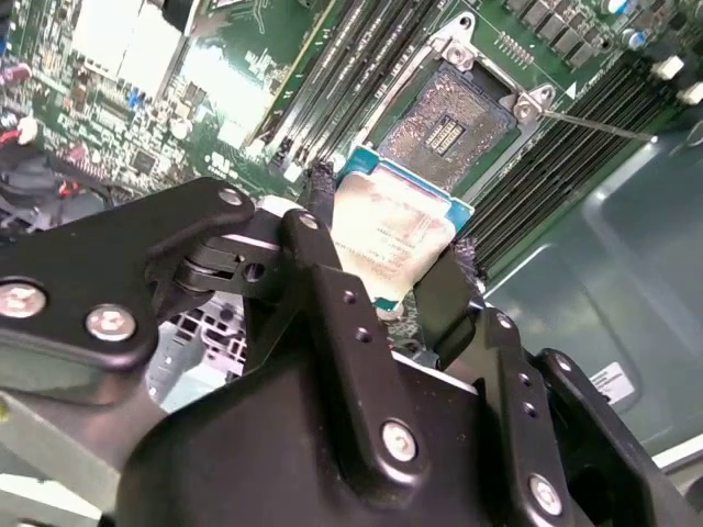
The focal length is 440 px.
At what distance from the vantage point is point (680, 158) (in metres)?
0.215

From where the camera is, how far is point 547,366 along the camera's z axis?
0.110 metres

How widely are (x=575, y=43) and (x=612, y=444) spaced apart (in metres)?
0.192

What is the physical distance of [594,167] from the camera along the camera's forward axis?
0.786 ft

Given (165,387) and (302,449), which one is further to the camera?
(165,387)

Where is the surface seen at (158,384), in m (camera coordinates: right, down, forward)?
(-0.116, 0.075, 0.263)

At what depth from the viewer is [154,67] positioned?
0.709ft

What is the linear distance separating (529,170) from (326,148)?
115mm

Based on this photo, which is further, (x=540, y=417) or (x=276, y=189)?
(x=276, y=189)

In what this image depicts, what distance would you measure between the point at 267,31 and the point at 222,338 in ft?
0.678

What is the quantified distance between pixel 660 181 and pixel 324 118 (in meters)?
0.175

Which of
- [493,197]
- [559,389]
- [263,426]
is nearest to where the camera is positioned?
[263,426]

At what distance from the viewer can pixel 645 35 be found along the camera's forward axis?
0.666 feet

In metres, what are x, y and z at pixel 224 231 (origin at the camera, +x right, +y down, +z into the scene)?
(-0.028, -0.007, 0.097)

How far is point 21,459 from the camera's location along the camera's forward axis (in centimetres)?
6.2

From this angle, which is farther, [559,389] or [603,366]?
[603,366]

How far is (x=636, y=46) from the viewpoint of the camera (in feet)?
0.655

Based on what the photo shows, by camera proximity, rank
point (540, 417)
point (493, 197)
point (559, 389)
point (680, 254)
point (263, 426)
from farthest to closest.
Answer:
point (493, 197) → point (680, 254) → point (559, 389) → point (540, 417) → point (263, 426)

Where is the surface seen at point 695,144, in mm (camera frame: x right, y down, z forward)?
(168, -57, 209)

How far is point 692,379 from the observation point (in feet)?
0.518

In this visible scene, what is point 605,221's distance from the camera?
235 mm

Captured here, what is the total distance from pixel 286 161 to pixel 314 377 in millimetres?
179
